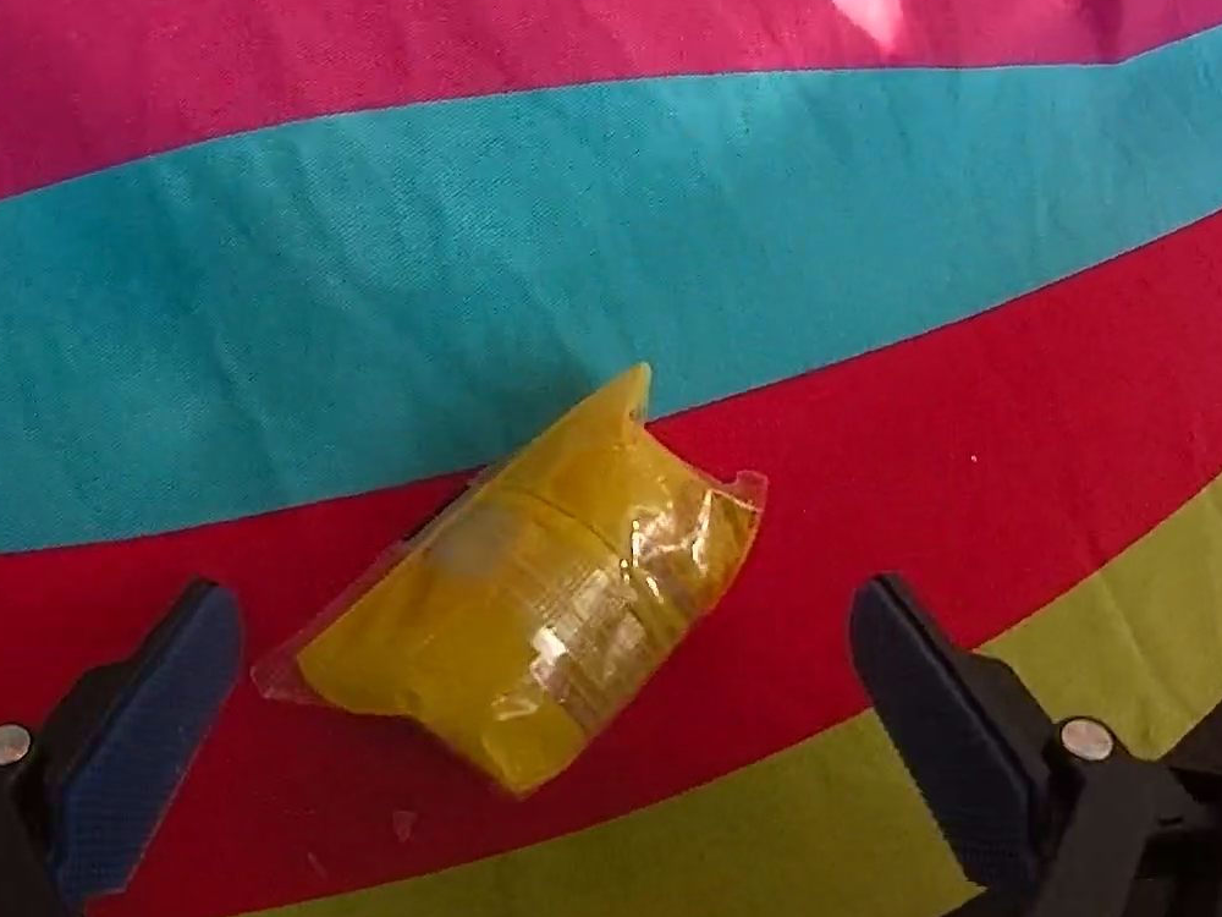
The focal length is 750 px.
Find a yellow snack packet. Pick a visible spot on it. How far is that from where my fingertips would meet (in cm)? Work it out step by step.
Where the fingertips would meet: pixel (546, 571), depth ≈ 13.1 cm
Yellow snack packet: pixel (534, 605), depth ≈ 9.0 cm
Ahead = object depth − fingertip depth = 9.0 − 13.1 = -4.1 cm
Right of the fingertips ≈ -0.1 cm
Down from the fingertips ≈ -0.6 cm
Straight-line distance = √(ahead² + right² + down²) = √((-4.1)² + (-0.1)² + (-0.6)²) = 4.1 cm
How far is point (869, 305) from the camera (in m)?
0.150
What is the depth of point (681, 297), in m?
0.144
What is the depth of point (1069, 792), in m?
0.056
